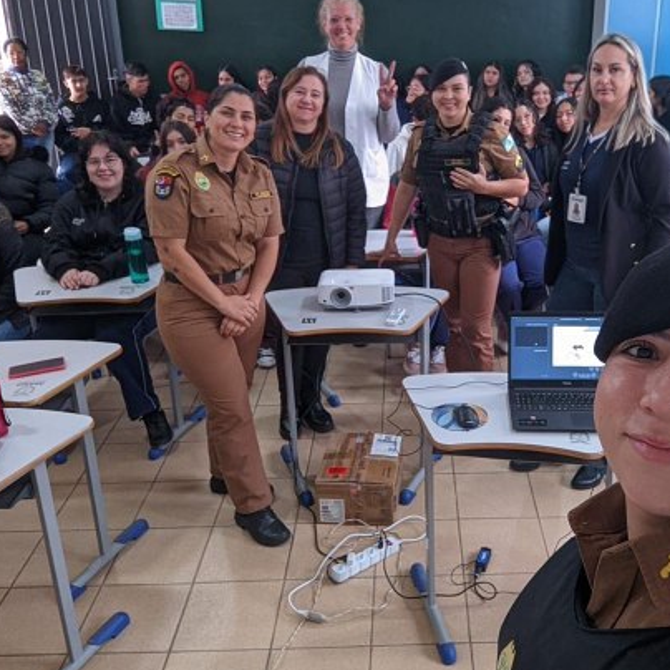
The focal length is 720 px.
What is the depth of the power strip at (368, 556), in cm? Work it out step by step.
Opposite edges: (327, 576), (400, 540)
Actual size ≈ 31.9 cm
Apparent size = sqrt((400 - 327)^2 + (576 - 540)^2) = 81 px
Distance from the camera = focal length * actual size / apparent size = 720 * 31.9 / 81 = 283.6 cm
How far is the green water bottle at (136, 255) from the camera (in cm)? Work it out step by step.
Opposite edges: (133, 226), (140, 284)
Actual size ≈ 29.0 cm
Apparent size = sqrt((140 - 133)^2 + (284 - 226)^2) = 58 px
Distance from the camera = focal length * actual size / apparent size = 720 * 29.0 / 58 = 360.0 cm
